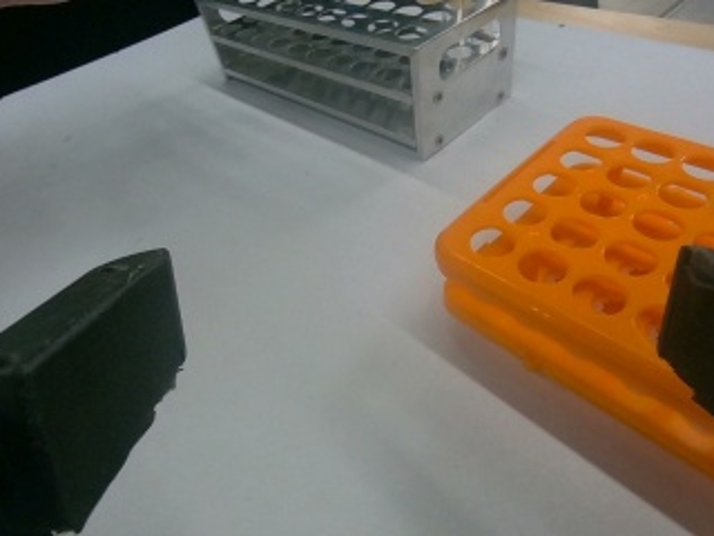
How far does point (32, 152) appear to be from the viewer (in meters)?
0.413

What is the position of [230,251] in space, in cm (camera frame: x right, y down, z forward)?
(-7.2, -1.0, 28.5)

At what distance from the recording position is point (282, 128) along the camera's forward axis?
374 millimetres

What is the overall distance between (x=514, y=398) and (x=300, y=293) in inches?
4.62

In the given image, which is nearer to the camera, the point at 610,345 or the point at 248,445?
the point at 610,345

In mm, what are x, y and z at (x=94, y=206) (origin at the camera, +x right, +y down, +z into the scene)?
(-179, -42, 342)

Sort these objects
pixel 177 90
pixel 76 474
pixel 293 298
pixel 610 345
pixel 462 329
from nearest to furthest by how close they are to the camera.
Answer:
1. pixel 76 474
2. pixel 610 345
3. pixel 462 329
4. pixel 293 298
5. pixel 177 90

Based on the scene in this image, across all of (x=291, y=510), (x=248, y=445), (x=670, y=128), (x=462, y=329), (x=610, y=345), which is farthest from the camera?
(x=670, y=128)

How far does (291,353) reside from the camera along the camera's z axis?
22.7cm

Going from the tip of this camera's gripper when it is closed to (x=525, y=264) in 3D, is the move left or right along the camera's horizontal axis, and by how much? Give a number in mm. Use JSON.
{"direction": "right", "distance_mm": 49}

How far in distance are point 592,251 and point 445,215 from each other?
0.361 ft

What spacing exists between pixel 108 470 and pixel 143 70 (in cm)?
51.9

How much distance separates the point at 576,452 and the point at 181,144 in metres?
0.342

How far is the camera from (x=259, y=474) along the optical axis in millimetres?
190

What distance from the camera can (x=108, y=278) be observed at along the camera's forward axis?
7.9 cm

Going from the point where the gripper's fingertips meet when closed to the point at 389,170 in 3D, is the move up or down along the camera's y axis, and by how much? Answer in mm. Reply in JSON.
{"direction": "up", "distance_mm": 69}

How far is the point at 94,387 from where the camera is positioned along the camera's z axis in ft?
0.222

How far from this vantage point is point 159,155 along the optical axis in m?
0.377

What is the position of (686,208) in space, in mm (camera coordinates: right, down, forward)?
(128, -23, 181)

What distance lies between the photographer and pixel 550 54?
1.280 feet

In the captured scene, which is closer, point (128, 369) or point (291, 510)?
point (128, 369)

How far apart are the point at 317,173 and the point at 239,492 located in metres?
0.204

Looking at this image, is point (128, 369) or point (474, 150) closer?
point (128, 369)

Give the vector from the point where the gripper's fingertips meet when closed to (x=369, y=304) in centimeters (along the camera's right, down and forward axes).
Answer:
(-0.9, 1.2, 12.8)

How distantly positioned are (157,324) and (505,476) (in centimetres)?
14.1

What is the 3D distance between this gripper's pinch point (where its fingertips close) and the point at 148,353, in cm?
5.9

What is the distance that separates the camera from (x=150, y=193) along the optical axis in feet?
1.120
